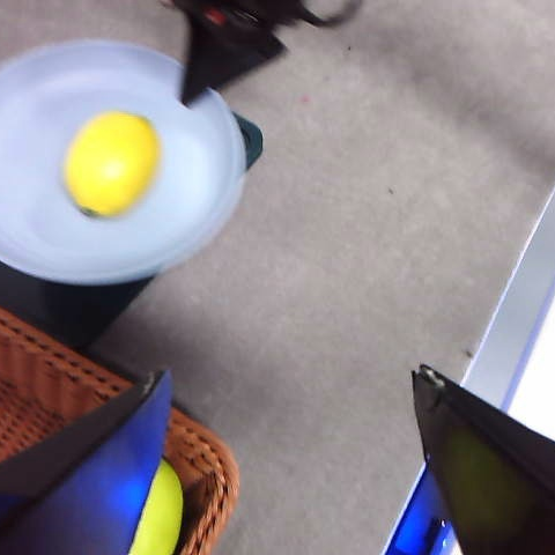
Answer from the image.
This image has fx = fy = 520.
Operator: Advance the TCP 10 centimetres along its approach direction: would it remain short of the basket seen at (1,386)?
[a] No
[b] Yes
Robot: [b]
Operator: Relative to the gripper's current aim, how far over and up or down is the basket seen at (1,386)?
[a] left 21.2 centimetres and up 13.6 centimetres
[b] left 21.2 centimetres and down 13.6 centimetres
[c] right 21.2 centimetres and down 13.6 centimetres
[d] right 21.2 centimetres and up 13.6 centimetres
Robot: [b]
